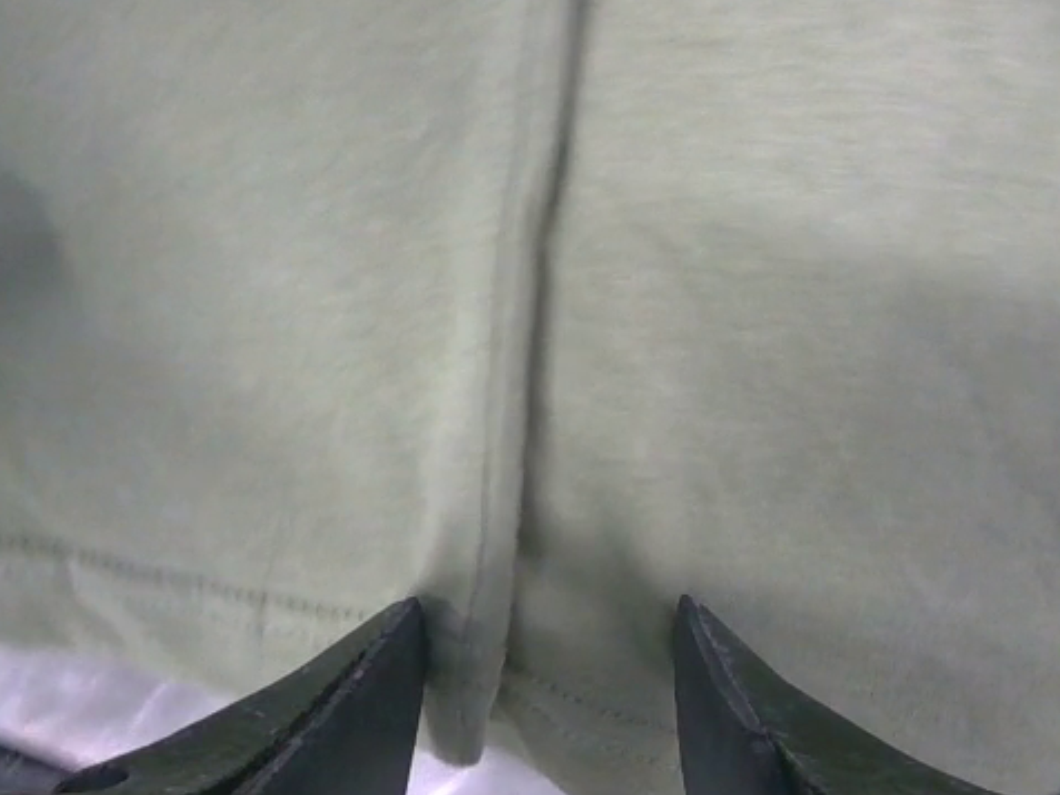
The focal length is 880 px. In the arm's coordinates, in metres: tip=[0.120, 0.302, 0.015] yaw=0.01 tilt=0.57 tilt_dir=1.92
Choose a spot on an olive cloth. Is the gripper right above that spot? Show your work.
Olive cloth: at (838, 317)
Where the gripper would land: (552, 616)
Gap right in the image: about 0.044 m
Gap up in the image: about 0.052 m
Image right, in the arm's axes = (cos(yaw), sin(yaw)) = (cos(0.01), sin(0.01)) = (1.000, 0.010)
Image up, in the arm's axes = (-sin(yaw), cos(yaw)) = (-0.010, 1.000)
Move = gap right * image right + gap up * image up = 0.044 * (1.000, 0.010) + 0.052 * (-0.010, 1.000) = (0.043, 0.052) m
Target = tip + move = (0.120, 0.302) + (0.043, 0.052) = (0.163, 0.354) m
Distance to move = sqrt(0.043^2 + 0.052^2) = 0.067 m
Lined up (within 0.02 m)? 0.067 >= 0.02, so no
